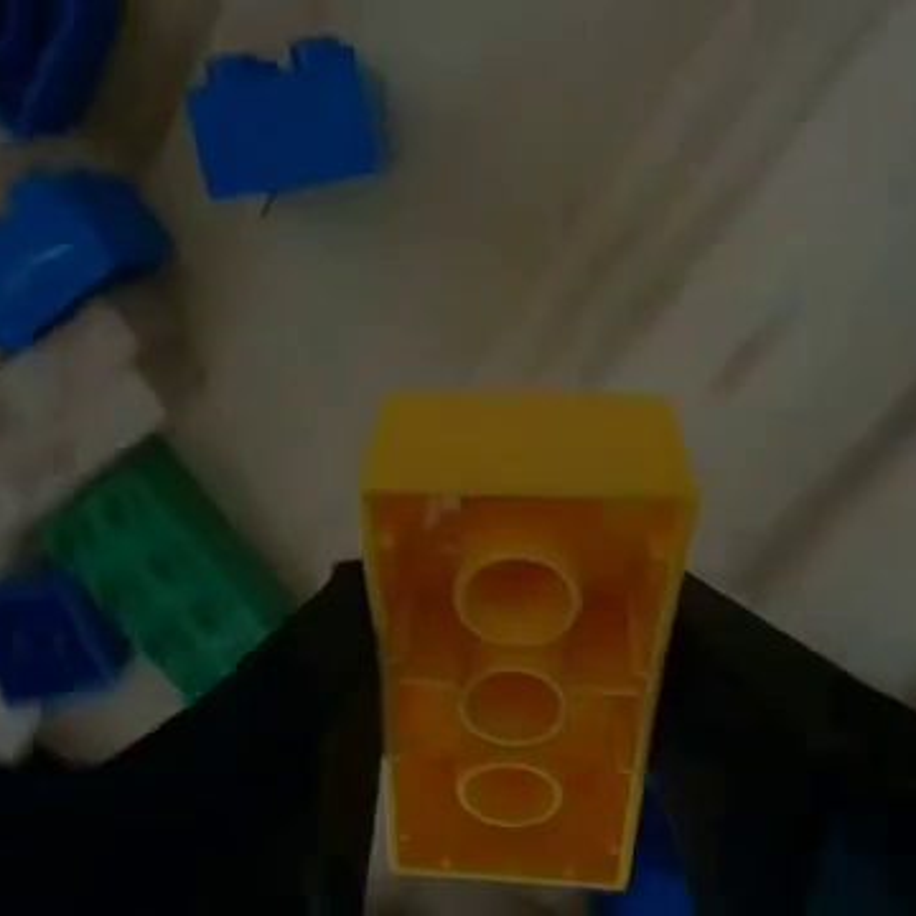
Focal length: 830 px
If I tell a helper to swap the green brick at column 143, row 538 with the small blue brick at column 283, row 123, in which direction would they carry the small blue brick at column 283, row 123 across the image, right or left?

Left.

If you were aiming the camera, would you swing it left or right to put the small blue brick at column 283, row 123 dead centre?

Left.

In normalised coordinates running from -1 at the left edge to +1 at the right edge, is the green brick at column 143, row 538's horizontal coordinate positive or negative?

Negative.

